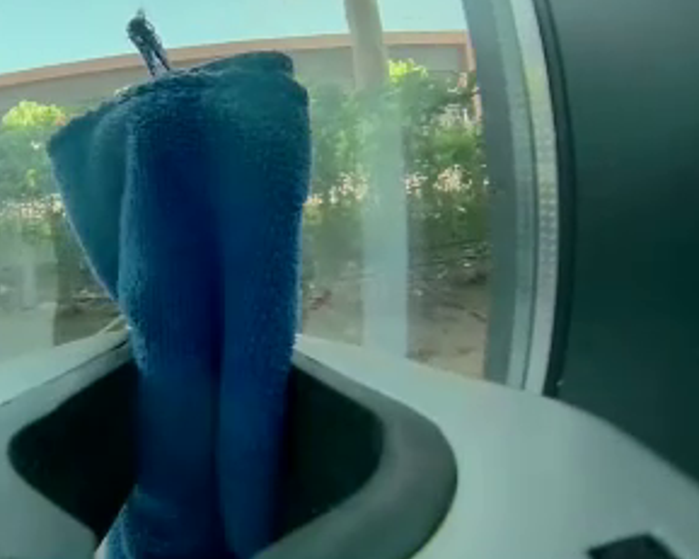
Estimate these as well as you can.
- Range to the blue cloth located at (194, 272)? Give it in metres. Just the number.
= 0.075
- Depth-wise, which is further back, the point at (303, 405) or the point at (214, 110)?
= point at (303, 405)
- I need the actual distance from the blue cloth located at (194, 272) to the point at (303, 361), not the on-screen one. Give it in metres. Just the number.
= 0.033
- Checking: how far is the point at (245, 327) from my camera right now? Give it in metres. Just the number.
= 0.079
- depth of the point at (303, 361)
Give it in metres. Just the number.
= 0.090
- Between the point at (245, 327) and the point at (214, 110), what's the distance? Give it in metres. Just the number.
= 0.048
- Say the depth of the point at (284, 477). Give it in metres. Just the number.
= 0.094
